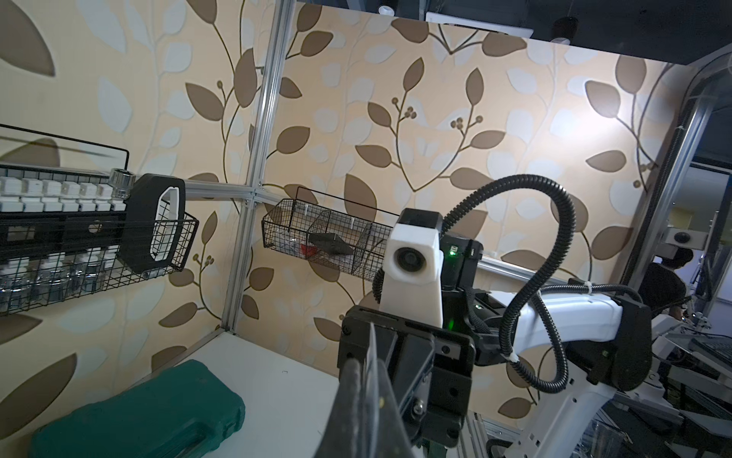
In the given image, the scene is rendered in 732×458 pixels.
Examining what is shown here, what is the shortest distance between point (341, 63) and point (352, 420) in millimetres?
811

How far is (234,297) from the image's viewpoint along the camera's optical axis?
0.826m

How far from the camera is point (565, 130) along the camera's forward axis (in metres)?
0.635

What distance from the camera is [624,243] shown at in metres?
0.636

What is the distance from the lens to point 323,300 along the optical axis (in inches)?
31.70

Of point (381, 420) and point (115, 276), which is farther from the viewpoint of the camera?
point (115, 276)

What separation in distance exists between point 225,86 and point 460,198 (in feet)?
2.128

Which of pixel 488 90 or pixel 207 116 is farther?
pixel 488 90

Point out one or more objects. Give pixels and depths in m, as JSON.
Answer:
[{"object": "green case", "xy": [138, 413], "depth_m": 0.444}]

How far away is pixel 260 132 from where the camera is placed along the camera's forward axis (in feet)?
2.481

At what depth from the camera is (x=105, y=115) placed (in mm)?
400

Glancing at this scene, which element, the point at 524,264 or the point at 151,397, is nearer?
the point at 151,397

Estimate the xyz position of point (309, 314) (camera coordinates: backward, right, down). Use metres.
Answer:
(-0.817, -0.176, 0.257)

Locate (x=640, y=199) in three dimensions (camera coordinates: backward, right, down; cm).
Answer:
(-62.1, 67.3, -6.6)

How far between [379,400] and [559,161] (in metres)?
0.778

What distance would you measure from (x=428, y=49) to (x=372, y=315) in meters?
0.704

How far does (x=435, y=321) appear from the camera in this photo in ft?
0.659

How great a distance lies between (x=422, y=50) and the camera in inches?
26.52
